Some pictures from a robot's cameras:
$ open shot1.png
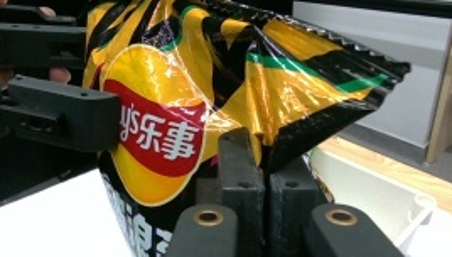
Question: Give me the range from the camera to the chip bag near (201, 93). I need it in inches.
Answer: 4.3 inches

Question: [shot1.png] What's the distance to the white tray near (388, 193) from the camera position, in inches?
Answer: 15.3 inches

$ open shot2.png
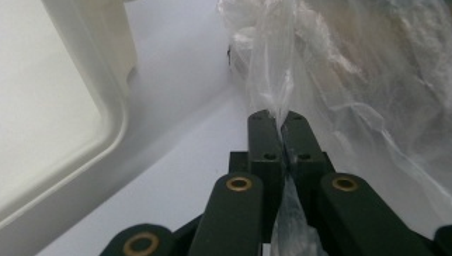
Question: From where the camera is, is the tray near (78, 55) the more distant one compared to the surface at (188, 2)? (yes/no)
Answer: No

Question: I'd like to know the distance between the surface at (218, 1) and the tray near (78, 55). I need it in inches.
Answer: 4.2 inches

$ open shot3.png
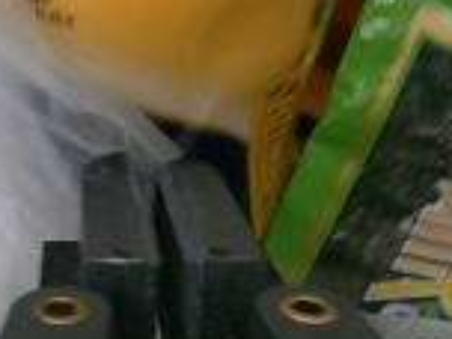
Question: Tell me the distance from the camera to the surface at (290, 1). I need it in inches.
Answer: 3.7 inches

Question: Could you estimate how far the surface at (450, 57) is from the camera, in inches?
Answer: 5.2 inches

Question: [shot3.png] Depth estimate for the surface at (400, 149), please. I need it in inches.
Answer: 5.4 inches

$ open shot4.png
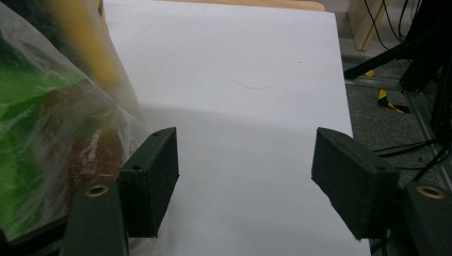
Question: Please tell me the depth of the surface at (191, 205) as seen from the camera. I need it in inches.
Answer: 6.3 inches

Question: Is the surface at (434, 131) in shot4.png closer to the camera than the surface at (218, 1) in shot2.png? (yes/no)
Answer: No

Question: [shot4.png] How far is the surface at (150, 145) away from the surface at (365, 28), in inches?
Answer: 62.7 inches

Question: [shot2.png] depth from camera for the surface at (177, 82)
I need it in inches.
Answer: 5.9 inches

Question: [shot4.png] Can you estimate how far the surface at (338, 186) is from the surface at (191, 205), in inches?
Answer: 4.1 inches

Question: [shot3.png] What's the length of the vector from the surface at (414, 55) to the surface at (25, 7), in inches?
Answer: 3.1 inches

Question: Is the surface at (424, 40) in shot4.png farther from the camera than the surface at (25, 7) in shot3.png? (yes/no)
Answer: Yes

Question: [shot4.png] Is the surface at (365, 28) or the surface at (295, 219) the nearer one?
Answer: The surface at (295, 219)

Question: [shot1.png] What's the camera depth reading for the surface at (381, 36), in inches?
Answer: 58.9 inches

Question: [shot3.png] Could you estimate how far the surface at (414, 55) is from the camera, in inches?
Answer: 5.3 inches

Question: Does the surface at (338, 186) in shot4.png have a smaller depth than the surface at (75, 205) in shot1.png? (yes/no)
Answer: Yes

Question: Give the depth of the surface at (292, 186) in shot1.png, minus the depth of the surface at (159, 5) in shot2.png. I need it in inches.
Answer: -3.7 inches

